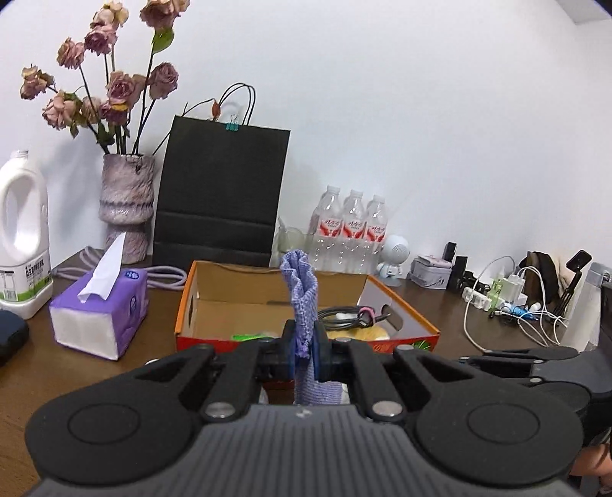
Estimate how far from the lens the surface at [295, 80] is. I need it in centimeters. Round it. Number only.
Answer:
60
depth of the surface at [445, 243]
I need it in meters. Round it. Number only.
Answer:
0.83
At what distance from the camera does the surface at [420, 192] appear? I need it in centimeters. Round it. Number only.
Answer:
75
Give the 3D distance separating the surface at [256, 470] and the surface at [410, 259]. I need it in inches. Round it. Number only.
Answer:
33
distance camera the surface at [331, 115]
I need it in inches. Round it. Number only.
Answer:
25
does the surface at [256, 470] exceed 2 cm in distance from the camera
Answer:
Yes
